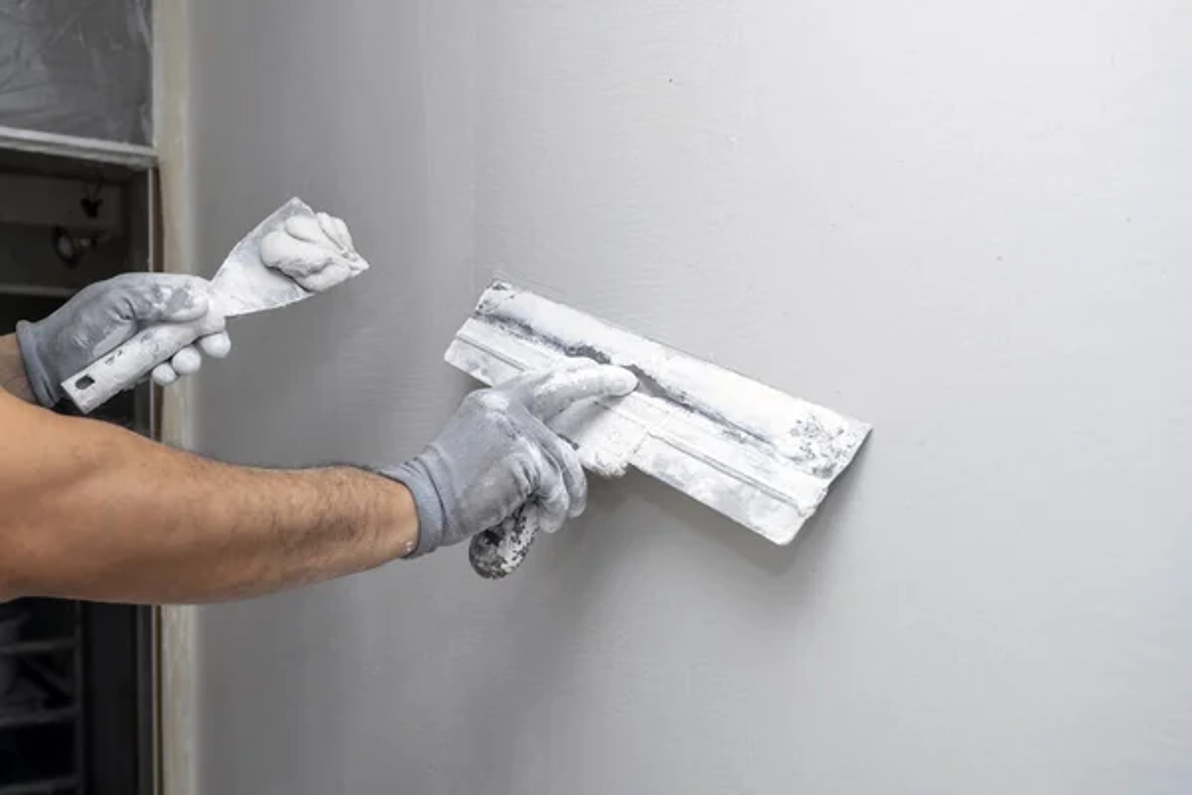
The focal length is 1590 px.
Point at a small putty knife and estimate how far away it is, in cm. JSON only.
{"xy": [171, 338], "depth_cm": 123.6}
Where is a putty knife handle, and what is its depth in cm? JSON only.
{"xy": [128, 364], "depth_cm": 123.4}
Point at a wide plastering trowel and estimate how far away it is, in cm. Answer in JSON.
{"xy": [658, 422], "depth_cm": 114.8}
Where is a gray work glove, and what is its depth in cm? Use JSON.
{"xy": [505, 456], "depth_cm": 112.8}
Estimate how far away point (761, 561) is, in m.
1.12
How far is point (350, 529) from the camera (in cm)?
107.5
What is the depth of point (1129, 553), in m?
0.95
